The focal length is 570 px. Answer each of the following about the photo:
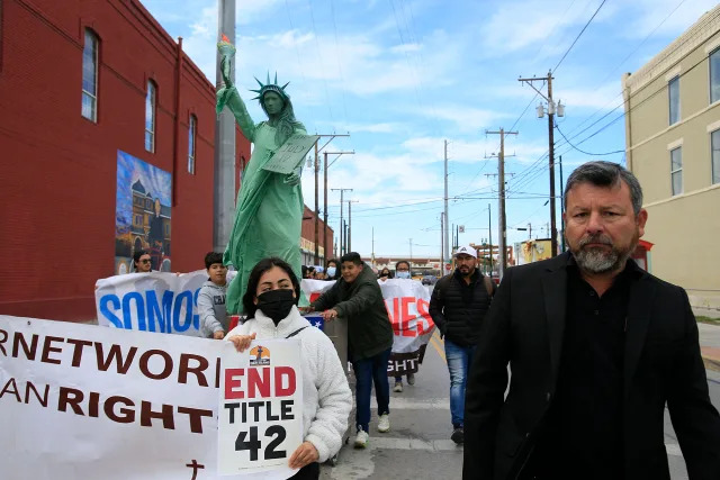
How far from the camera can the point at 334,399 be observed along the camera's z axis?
265cm

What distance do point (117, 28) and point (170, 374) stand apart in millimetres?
15001

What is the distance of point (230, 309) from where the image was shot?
17.3 feet

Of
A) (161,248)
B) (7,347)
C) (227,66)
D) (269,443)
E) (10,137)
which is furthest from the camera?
(161,248)

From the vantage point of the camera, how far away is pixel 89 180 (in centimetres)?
1409

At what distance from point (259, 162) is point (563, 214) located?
362 cm

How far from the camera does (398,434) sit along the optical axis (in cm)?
593

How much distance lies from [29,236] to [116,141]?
4.56 metres

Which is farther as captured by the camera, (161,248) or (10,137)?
(161,248)

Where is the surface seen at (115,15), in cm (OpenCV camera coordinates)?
(-645, -593, 1511)

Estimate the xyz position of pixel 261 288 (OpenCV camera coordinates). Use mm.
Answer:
(-494, 243, 2879)

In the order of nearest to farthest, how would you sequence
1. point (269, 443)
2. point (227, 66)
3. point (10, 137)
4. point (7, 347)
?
point (269, 443)
point (7, 347)
point (227, 66)
point (10, 137)

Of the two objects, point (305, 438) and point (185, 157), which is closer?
point (305, 438)

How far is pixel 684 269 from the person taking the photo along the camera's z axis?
2173cm

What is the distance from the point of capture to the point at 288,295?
2826 millimetres

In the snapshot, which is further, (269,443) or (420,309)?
(420,309)

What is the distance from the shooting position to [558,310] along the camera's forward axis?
74.0 inches

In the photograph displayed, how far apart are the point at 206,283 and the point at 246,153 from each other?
934 inches

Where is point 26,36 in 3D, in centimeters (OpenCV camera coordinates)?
(-678, -414, 1165)

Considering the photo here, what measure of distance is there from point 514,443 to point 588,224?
0.78 meters

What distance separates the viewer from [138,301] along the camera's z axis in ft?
19.7

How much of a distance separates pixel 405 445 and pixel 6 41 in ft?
35.7

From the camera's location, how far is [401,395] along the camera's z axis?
7.80 meters
